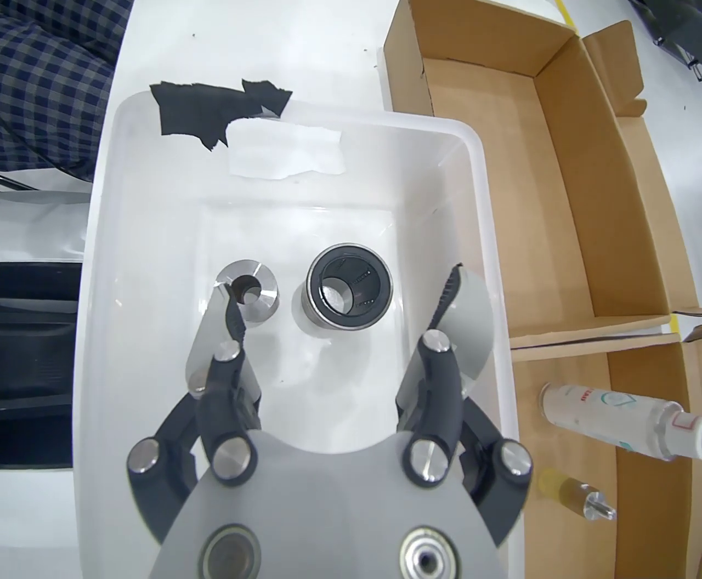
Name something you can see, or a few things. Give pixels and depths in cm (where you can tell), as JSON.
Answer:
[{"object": "small vial", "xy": [576, 493], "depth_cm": 18.5}, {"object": "clear plastic bin", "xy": [284, 175]}, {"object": "white bottle", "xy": [610, 418], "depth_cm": 16.9}, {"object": "black-ringed steel bearing", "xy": [348, 292], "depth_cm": 20.2}, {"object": "smaller silver bushing", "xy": [249, 288], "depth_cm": 16.6}]

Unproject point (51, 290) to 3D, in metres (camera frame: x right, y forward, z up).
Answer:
(-0.516, 0.442, -0.022)

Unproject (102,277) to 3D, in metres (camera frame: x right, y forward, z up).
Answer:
(-0.101, 0.109, 0.000)

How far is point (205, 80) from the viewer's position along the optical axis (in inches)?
9.35

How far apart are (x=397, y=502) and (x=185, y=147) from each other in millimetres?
189

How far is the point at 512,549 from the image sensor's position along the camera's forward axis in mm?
112

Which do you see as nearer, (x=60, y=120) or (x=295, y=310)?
(x=295, y=310)

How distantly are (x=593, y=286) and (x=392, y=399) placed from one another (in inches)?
9.71

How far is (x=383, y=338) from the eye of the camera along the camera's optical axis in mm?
221

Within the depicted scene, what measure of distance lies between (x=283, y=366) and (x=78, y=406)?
0.123 meters

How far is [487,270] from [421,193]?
91 mm

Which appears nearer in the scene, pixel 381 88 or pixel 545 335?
pixel 545 335

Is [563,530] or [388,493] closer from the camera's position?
[388,493]

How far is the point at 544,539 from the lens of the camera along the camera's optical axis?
8.18 inches

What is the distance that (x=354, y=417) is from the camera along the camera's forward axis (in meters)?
0.206

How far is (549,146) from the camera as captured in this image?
290 millimetres

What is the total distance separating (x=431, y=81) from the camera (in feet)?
0.910

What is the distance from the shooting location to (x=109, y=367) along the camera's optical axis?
11.2 centimetres
